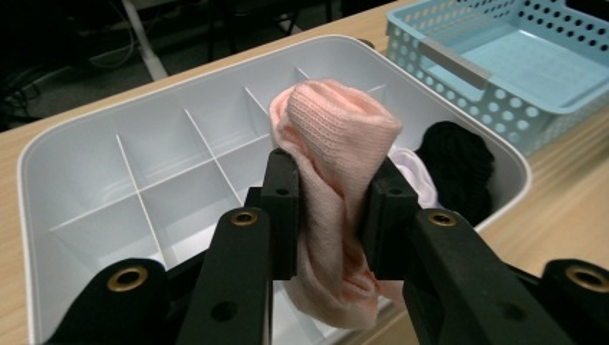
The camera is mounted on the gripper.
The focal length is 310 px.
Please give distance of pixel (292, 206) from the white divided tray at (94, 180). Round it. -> Close to 28 cm.
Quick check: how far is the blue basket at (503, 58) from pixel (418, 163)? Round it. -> approx 33 cm
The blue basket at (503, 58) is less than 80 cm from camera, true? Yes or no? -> yes
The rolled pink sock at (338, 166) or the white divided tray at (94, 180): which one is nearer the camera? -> That would be the rolled pink sock.
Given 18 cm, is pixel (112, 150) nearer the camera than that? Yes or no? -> no
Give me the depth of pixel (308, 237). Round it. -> That's 9 cm.
